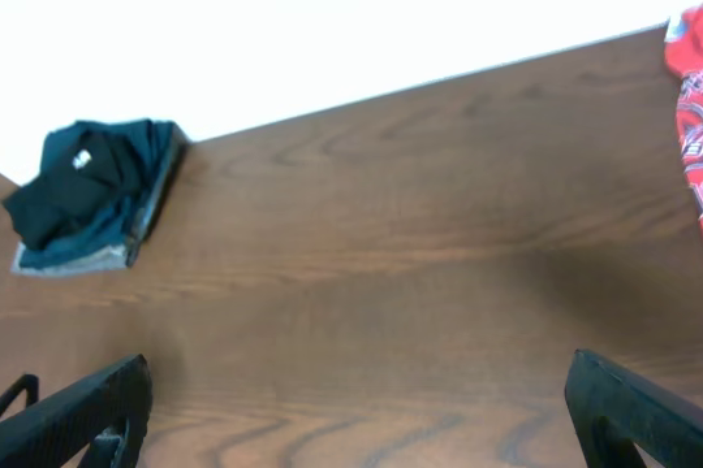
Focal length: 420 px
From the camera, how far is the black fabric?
It's 70.5 cm away.

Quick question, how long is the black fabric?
I make the black fabric about 24.1 cm.

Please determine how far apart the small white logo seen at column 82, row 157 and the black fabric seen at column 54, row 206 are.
It's about 9.3 cm.

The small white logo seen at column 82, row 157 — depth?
Looks like 71.9 cm.

